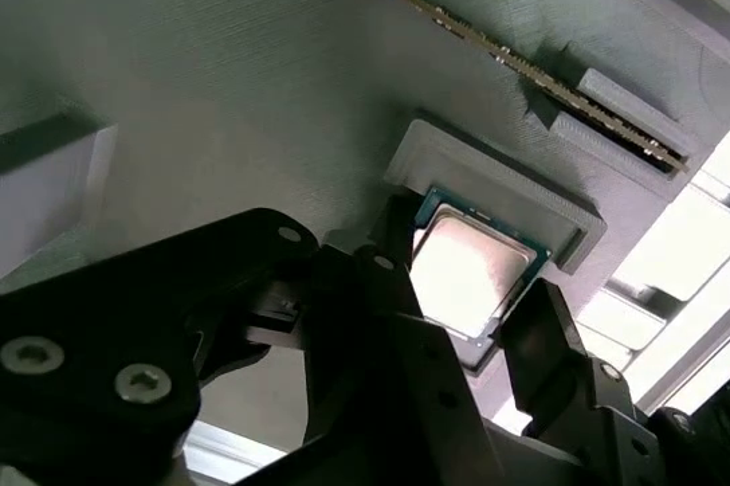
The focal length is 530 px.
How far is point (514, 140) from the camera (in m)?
0.139
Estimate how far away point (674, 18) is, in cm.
12.2
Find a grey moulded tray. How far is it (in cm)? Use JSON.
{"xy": [436, 156], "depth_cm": 13.1}
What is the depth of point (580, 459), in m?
0.097
